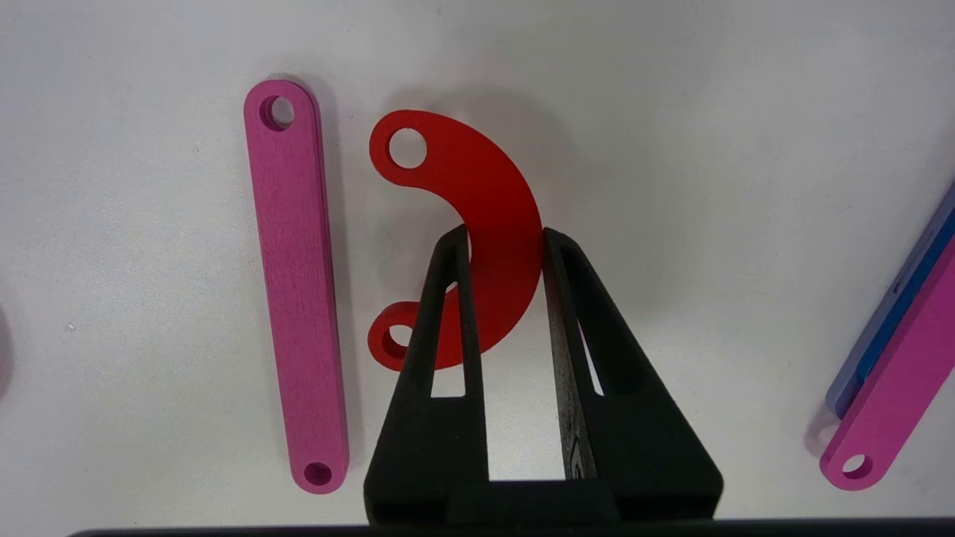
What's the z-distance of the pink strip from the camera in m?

about 0.140 m

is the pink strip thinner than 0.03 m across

yes

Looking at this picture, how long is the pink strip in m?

about 0.128 m

